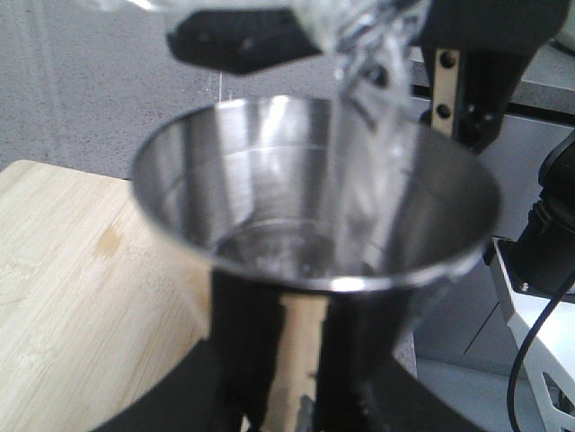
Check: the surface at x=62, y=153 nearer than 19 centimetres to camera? no
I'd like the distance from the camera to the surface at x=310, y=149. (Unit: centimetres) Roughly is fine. 12 centimetres or so.
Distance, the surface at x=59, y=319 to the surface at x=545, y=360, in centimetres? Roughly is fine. Approximately 40 centimetres.
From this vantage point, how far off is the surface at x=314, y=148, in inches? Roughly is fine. 5 inches or so.
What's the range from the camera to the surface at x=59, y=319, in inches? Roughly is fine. 10 inches, roughly.
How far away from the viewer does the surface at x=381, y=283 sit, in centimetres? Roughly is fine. 6 centimetres, roughly.
